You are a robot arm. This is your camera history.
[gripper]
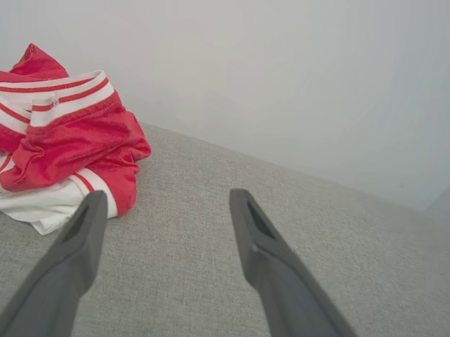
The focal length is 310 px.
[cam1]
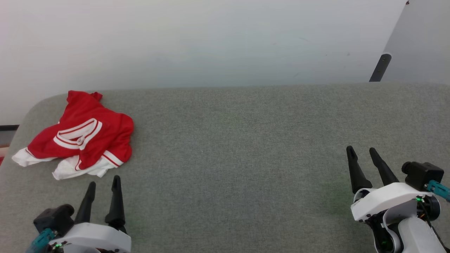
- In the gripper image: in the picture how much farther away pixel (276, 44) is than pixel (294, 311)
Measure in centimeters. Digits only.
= 46.6
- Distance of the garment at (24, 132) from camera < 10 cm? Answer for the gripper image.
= no
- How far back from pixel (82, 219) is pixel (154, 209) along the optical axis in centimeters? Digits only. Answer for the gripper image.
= 17.9
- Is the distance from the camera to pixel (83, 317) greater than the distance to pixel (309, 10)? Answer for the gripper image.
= no
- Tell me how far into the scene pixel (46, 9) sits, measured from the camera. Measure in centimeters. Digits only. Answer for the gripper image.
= 44.9
